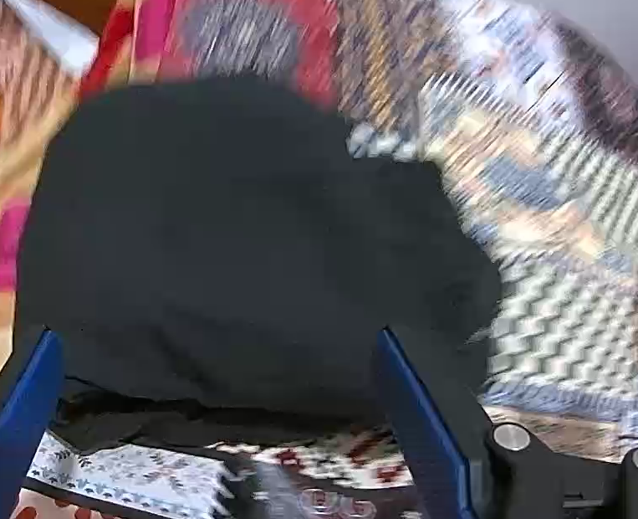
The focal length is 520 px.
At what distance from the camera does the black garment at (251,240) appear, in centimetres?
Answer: Approximately 22.4 centimetres.
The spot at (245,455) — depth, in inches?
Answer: Approximately 10.0 inches.
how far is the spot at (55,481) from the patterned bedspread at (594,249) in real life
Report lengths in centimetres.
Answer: Approximately 42.8 centimetres.
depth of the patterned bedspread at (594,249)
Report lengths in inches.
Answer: Approximately 15.9 inches.
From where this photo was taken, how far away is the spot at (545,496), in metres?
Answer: Approximately 0.068 metres.
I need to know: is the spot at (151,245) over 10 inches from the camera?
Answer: Nope.
